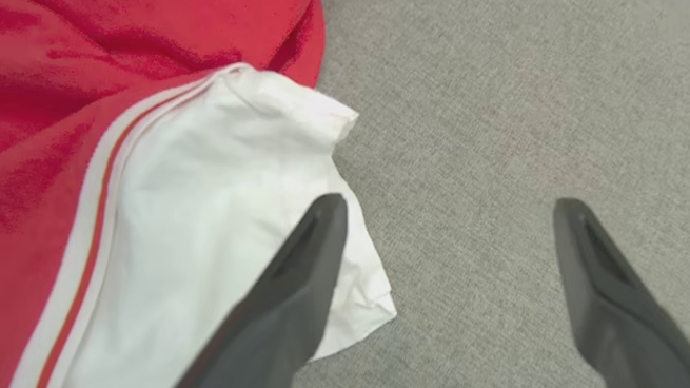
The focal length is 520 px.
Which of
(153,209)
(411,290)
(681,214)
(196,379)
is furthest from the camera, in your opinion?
(681,214)

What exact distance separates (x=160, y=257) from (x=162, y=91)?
6.0cm

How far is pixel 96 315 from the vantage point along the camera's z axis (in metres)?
0.20

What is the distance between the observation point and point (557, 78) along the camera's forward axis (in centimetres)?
26.0

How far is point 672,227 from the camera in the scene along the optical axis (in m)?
0.24

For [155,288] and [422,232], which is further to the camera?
[422,232]

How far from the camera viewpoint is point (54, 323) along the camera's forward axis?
20.1cm

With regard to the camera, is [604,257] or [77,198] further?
[77,198]

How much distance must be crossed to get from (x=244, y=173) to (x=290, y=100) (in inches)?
1.40

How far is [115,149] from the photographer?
19.4 cm

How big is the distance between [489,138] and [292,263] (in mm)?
174

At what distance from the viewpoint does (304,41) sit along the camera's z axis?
0.770 ft

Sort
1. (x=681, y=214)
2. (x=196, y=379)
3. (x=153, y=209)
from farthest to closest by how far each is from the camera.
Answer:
(x=681, y=214) > (x=153, y=209) > (x=196, y=379)

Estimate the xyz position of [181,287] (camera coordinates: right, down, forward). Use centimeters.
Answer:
(-5.8, 3.3, 20.0)

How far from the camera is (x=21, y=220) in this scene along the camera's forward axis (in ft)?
0.68

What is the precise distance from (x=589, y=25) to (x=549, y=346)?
18.4 cm

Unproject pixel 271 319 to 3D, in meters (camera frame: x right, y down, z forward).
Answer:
(-0.010, 0.018, 0.079)

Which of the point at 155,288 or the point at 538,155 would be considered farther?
the point at 538,155

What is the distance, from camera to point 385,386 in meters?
0.20

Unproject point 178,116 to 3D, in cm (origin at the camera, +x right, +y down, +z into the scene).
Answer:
(-5.6, -2.7, 18.6)

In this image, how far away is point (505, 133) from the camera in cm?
24.4

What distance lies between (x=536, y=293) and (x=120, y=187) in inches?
6.63

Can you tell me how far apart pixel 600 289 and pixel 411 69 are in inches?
7.38
